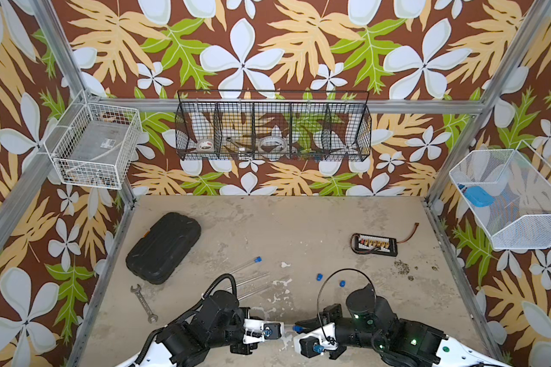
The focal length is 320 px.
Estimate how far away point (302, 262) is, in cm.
105.6
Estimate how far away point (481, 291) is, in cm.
99.0
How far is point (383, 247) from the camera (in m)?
1.071
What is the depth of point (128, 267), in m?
0.989
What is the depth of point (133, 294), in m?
0.972
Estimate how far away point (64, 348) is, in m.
0.881
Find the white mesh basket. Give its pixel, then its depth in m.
(499, 186), 0.899 m
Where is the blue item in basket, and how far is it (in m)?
(480, 198), 0.868 m
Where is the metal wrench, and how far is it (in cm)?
(152, 318), 92.0 cm
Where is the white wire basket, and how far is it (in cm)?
(95, 146), 87.3 cm
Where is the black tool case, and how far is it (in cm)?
(164, 248), 100.5 cm
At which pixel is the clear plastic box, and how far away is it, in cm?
(101, 142), 87.5 cm
